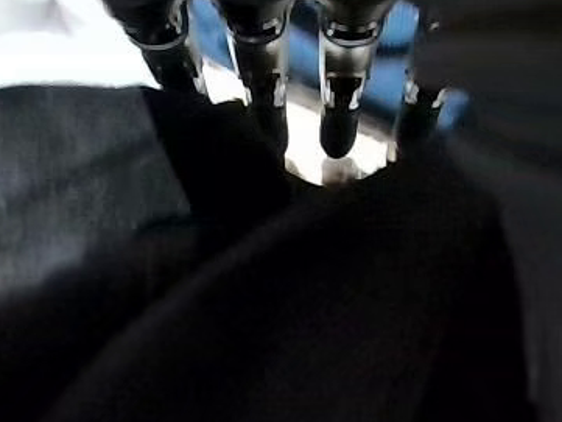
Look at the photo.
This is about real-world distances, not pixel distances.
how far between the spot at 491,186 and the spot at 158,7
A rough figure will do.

9 centimeters

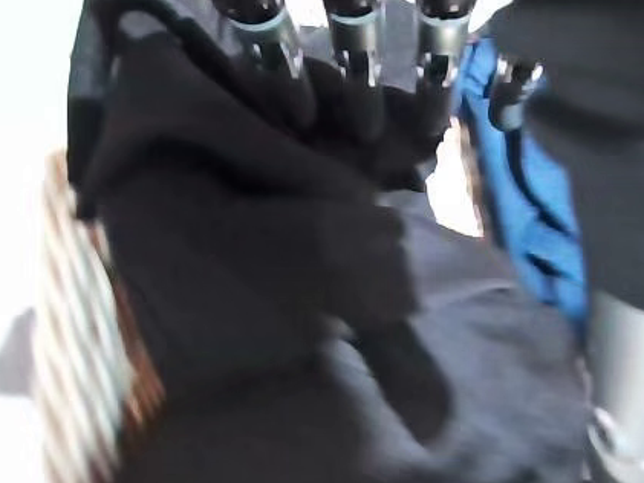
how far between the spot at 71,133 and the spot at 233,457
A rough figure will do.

11 centimeters

